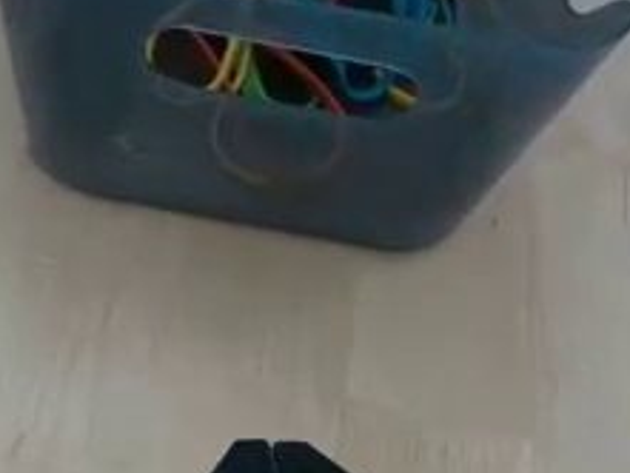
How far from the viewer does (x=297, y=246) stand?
25.0 centimetres

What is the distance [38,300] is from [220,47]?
0.08 meters

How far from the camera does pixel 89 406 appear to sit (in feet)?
0.68

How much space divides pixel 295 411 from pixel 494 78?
86 millimetres

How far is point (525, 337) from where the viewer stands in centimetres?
24.9

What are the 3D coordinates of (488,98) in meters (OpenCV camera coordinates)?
(0.035, -0.028, 0.203)

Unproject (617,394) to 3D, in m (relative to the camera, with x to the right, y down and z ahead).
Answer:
(0.075, 0.041, 0.246)

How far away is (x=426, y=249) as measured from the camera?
0.26 m

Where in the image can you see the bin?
(292, 58)

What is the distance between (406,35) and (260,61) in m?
0.03

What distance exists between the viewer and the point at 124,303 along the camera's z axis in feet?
0.74

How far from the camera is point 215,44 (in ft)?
0.65

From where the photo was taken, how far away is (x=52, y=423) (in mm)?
204

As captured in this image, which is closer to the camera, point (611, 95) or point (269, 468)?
point (269, 468)

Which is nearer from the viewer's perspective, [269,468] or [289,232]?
[269,468]

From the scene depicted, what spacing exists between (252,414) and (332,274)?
1.86 inches

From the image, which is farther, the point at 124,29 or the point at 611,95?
the point at 611,95

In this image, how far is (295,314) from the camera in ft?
0.78
